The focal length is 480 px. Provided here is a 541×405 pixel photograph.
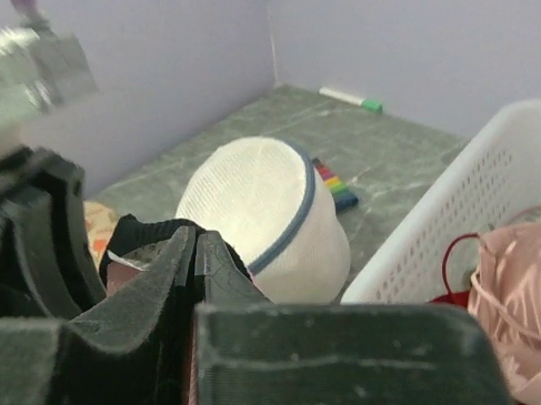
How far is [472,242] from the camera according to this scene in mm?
457

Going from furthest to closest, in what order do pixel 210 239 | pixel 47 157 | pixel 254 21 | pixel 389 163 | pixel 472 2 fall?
1. pixel 254 21
2. pixel 389 163
3. pixel 472 2
4. pixel 47 157
5. pixel 210 239

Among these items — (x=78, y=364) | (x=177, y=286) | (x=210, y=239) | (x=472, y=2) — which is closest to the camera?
(x=78, y=364)

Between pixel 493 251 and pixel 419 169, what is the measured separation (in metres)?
0.223

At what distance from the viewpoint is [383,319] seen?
35mm

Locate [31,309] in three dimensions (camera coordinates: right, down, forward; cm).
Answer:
(-9.0, 4.0, 17.5)

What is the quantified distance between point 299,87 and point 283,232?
1.673 feet

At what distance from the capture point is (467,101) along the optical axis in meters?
0.632

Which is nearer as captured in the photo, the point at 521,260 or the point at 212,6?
the point at 521,260

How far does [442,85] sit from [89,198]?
52.4 centimetres

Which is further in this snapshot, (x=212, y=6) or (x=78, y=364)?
(x=212, y=6)

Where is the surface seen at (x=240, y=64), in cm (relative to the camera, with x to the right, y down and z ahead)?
(-5.3, -23.9, 82.5)

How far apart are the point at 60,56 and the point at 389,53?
1.969 feet

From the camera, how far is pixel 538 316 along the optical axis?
0.377m

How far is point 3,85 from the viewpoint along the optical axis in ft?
0.475

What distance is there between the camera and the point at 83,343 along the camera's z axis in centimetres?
3.8

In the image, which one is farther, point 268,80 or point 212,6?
point 268,80

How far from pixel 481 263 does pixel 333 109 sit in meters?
0.421

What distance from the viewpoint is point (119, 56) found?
0.665 m

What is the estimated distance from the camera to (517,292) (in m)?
0.388

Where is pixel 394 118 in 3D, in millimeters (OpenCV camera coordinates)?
(179, -124, 722)

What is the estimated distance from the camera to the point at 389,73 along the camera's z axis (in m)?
0.701

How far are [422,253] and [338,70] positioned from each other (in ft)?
1.446
